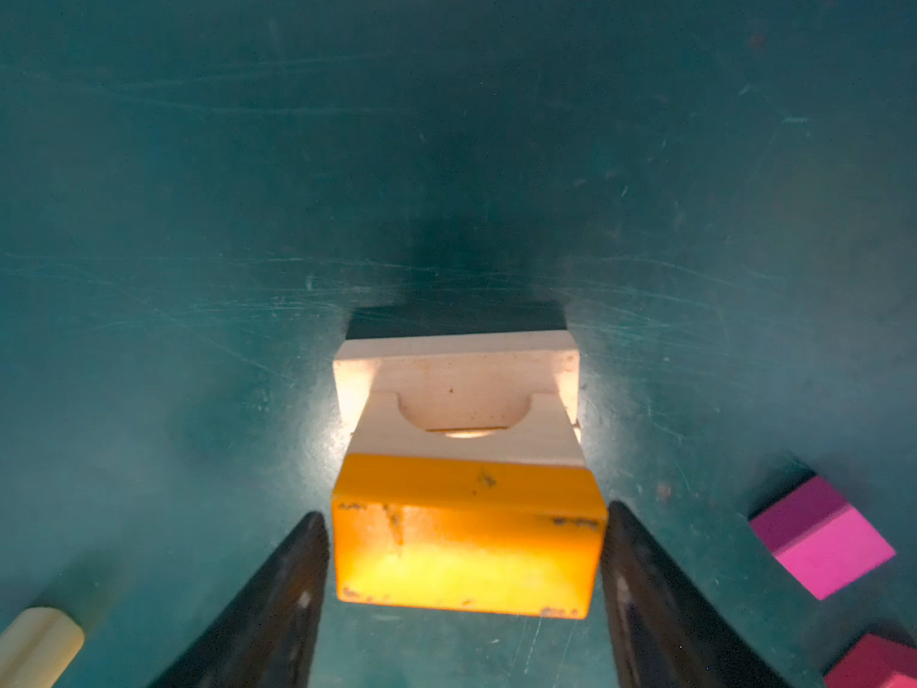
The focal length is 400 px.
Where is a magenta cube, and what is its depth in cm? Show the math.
Position in the image: (820, 537)
Opposite edges: (788, 569), (855, 508)
Size in pixels = √((855 - 788)² + (569 - 508)²) = 91 px
Real size ≈ 3.0 cm
Distance = focal length · real size / size in pixels = 400 · 3.0 / 91 = 13.2 cm
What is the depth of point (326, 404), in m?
0.143
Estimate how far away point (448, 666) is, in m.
0.185
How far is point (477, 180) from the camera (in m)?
0.118
